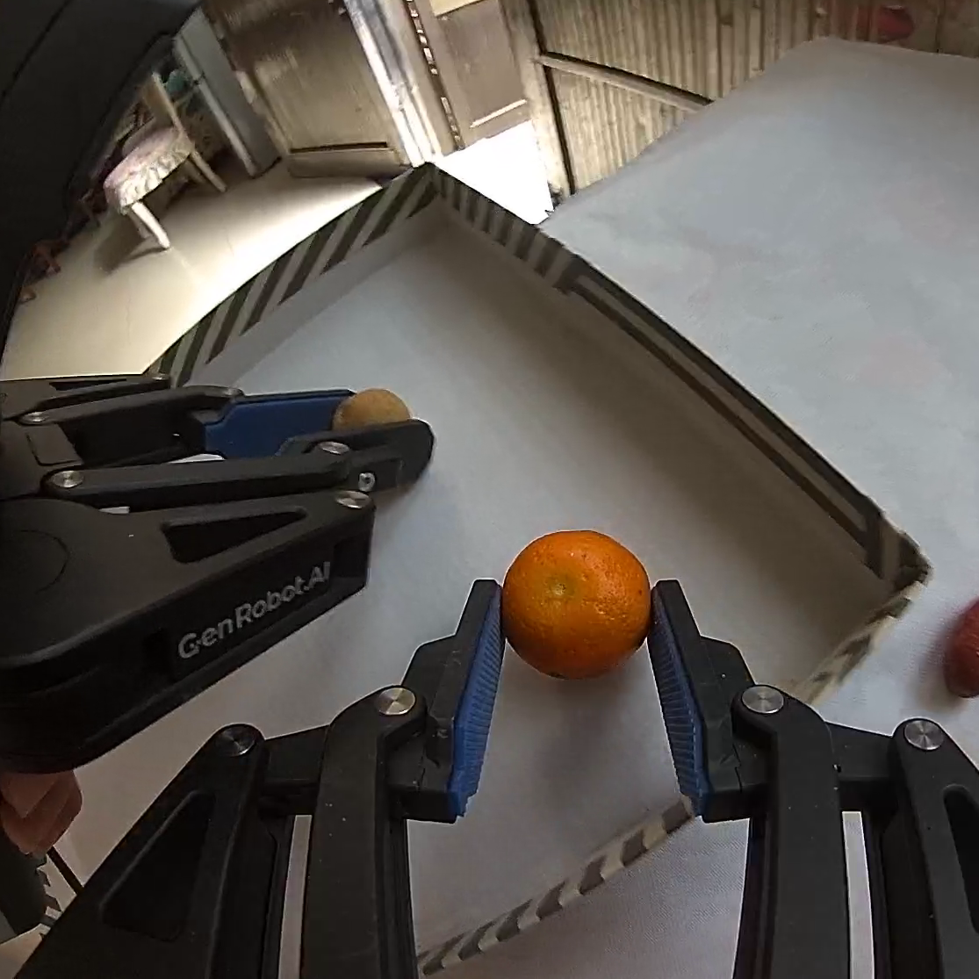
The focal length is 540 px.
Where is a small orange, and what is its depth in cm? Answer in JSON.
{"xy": [573, 588], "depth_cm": 10.8}
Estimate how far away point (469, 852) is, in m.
0.11
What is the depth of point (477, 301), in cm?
19.3
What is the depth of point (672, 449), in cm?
15.2
